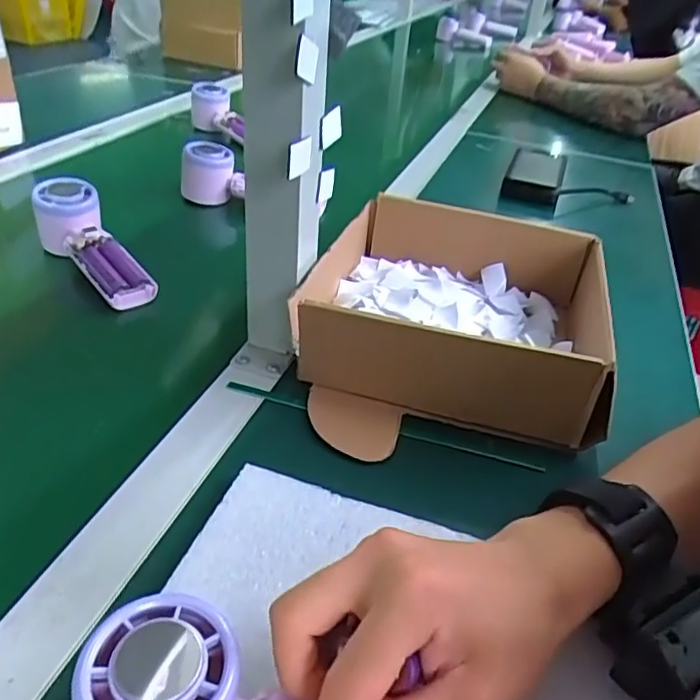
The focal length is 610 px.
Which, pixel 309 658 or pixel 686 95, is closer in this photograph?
pixel 309 658

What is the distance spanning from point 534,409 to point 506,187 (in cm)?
47.5

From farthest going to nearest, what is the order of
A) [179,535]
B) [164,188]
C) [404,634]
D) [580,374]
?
[164,188]
[580,374]
[179,535]
[404,634]

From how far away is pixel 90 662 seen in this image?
215 mm

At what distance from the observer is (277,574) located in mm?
309

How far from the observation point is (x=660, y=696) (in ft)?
0.835

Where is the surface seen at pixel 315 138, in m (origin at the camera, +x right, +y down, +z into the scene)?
(-0.023, -0.139, 0.403)

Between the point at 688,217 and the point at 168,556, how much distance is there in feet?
4.140

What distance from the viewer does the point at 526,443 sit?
1.357 feet

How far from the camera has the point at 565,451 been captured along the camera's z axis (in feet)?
1.339

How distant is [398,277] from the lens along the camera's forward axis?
518mm

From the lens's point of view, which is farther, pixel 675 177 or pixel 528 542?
pixel 675 177

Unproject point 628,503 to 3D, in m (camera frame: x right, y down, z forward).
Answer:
(0.128, 0.071, 0.283)

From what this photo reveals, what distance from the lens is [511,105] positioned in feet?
4.436

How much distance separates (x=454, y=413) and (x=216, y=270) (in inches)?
17.24

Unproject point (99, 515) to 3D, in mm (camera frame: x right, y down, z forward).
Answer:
(-136, 90, 334)

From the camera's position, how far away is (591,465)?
0.399 metres

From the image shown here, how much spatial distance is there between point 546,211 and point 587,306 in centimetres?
23.4

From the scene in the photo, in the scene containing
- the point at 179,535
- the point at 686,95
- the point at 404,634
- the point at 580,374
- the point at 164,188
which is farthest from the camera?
the point at 686,95

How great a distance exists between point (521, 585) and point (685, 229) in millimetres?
1210

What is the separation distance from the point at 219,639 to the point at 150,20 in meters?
1.646

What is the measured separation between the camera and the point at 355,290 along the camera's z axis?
0.495 m

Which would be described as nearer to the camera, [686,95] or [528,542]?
[528,542]
